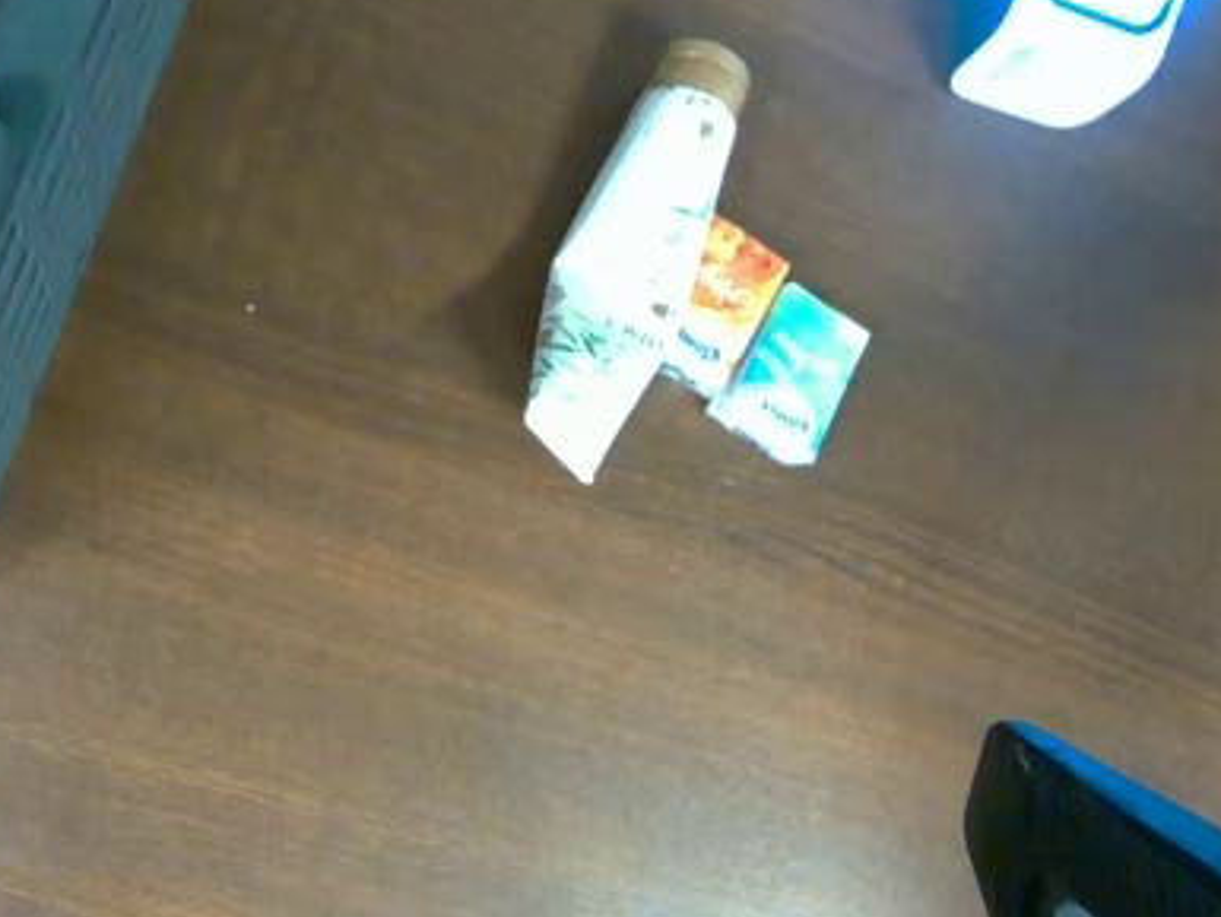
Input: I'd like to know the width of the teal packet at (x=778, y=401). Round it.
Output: 5 centimetres
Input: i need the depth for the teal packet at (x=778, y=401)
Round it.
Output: 49 centimetres
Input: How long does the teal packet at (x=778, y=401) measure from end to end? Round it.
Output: 8 centimetres
